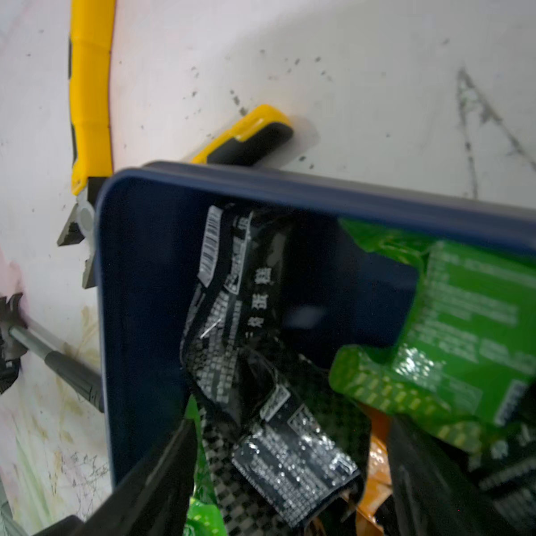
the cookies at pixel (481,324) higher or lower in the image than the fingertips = higher
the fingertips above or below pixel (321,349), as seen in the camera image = below
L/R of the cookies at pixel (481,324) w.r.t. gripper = right
